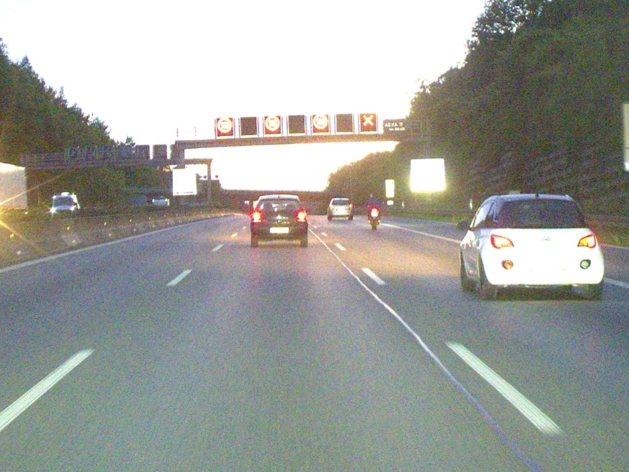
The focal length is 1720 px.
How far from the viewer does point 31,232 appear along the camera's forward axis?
40.3 metres

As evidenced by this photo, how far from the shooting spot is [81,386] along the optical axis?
13.3m

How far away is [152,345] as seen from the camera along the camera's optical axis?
55.0ft

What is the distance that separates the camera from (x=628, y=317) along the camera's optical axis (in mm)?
20059

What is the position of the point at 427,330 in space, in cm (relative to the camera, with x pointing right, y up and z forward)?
(121, -101, 1853)

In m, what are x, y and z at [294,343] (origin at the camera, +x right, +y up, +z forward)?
(-0.20, -1.05, 16.91)

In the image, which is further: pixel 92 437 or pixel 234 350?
pixel 234 350

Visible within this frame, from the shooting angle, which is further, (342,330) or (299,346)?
(342,330)

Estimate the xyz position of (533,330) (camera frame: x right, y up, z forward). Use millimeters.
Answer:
(2361, -1006, 18610)

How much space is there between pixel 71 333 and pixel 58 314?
2.89 meters

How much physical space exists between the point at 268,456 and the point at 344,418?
5.00 feet

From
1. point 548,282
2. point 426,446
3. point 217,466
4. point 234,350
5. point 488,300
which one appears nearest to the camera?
point 217,466

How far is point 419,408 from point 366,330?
6.64 meters

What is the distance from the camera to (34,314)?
21.4m

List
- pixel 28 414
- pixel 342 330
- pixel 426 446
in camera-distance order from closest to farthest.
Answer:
pixel 426 446
pixel 28 414
pixel 342 330

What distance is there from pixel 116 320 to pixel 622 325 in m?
5.82

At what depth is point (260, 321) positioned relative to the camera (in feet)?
65.1

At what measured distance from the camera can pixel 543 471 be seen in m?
9.35

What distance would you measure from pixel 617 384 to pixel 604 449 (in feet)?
11.0

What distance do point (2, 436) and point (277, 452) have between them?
184 cm

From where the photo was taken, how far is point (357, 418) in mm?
11350

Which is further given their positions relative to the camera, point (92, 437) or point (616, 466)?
point (92, 437)

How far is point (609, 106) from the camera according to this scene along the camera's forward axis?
7974 centimetres
